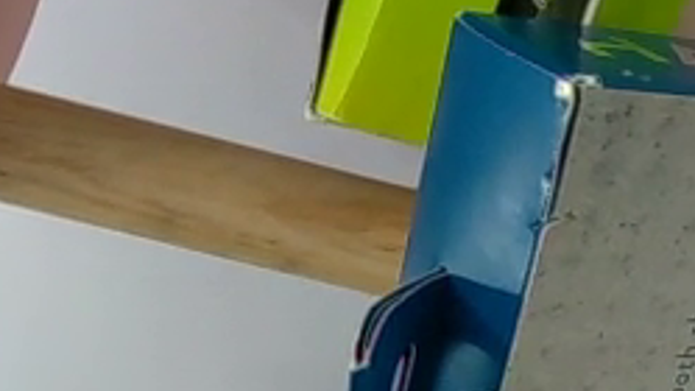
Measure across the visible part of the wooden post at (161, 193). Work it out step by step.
Real size ≈ 2.9 cm
Edge pixels: (150, 239), (178, 128)
Size in pixels = √((178 - 150)² + (239 - 128)²) = 114 px
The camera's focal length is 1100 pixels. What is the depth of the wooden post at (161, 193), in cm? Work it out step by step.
Distance from the camera = focal length · real size / size in pixels = 1100 · 2.9 / 114 = 28.0 cm
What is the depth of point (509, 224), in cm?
12.8
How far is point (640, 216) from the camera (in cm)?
12.6
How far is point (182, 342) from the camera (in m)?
0.557
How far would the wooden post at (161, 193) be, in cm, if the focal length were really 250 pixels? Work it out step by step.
Distance from the camera = focal length · real size / size in pixels = 250 · 2.9 / 114 = 6.4 cm
